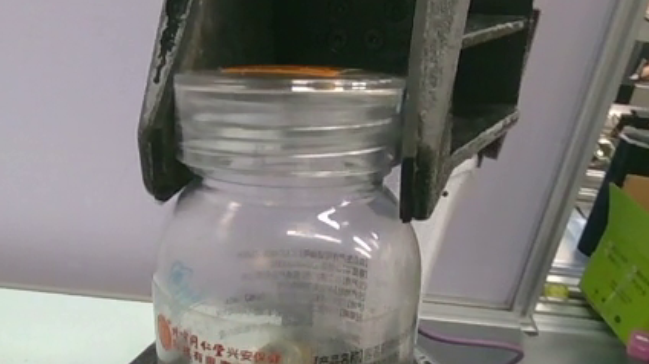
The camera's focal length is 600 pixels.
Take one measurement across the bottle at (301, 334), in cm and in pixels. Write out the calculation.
Real size ≈ 5.1 cm
Edges: (156, 334), (414, 334)
Size in pixels = 414 - 156 = 258 px
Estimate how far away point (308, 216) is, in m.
0.103
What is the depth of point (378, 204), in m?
0.109
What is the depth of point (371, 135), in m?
0.102
